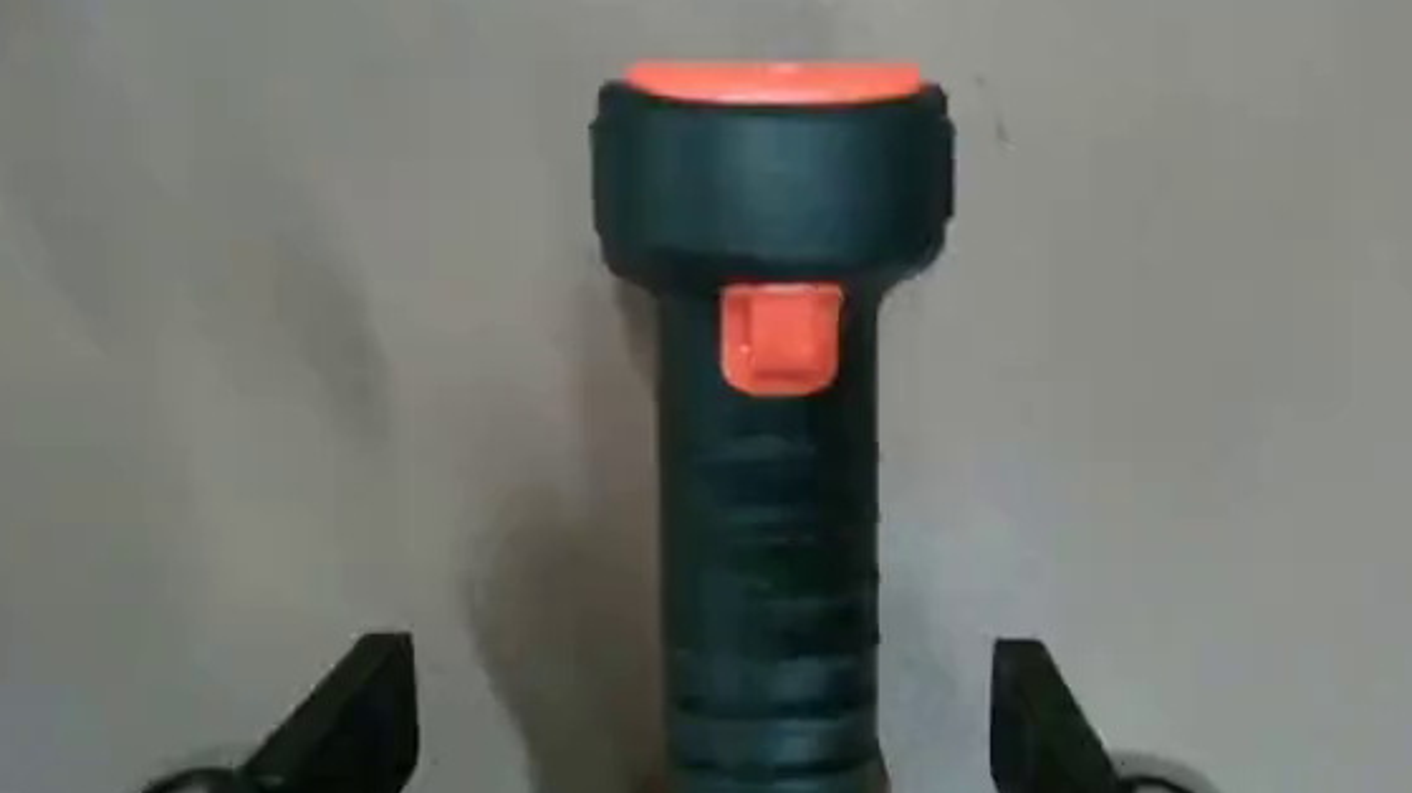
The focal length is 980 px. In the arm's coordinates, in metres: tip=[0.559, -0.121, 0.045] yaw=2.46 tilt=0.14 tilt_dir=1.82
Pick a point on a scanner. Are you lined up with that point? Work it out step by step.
Scanner: pixel (774, 599)
Spot straight below the gripper: (710, 652)
Gap right in the image ≈ 0.008 m
Gap up in the image ≈ 0.020 m
Image right, in the arm's axes = (cos(yaw), sin(yaw)) = (cos(2.46), sin(2.46)) = (-0.777, 0.630)
Image up, in the arm's axes = (-sin(yaw), cos(yaw)) = (-0.630, -0.777)
Move = gap right × image right + gap up × image up = 0.008 × (-0.777, 0.630) + 0.020 × (-0.630, -0.777) = (-0.019, -0.010) m
Target = tip + move = (0.559, -0.121) + (-0.019, -0.010) = (0.540, -0.131) m
Distance to move = √((-0.019)² + (-0.010)²) = 0.021 m
Lined up (within 0.02 m)? 0.021 ≥ 0.02, so no
